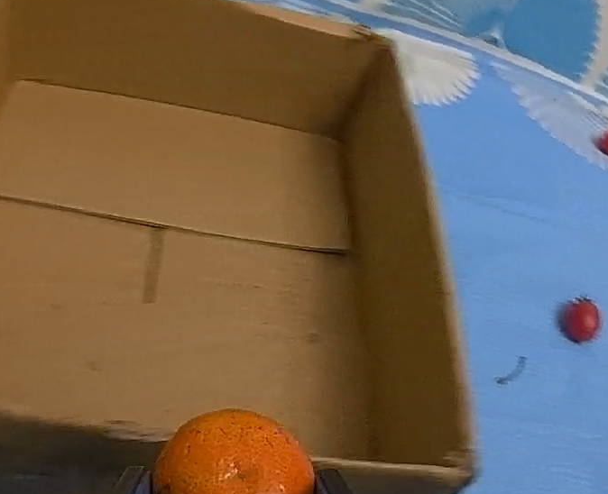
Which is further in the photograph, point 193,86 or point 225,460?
point 193,86

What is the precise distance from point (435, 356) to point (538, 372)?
0.20 m

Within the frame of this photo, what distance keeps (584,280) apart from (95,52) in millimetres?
448

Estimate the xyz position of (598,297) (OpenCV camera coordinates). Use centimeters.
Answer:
(26.0, 3.8, 55.0)

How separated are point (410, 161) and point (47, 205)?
9.17 inches

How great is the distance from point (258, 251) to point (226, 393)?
0.361 feet

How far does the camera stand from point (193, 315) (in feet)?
1.30

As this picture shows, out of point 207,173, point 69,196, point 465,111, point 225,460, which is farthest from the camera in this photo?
point 465,111

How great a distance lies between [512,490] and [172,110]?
1.220 feet

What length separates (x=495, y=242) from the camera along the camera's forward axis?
0.56 meters

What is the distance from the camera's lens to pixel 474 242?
1.811 ft

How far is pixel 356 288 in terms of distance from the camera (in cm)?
44.3

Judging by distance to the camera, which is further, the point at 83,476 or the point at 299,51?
the point at 299,51

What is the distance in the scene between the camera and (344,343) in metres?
0.41

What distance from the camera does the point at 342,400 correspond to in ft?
1.25

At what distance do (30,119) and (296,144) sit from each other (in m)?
0.20

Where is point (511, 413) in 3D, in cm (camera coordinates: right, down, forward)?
(14.8, 11.3, 44.5)

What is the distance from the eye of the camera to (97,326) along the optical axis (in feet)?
1.22

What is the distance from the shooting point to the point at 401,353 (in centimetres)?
35.6

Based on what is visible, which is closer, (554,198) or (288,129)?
(288,129)

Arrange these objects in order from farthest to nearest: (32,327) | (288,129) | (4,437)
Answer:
(288,129), (32,327), (4,437)

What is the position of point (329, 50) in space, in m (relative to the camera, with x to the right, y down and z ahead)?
(0.021, -0.146, 0.484)

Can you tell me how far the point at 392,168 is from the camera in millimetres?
426
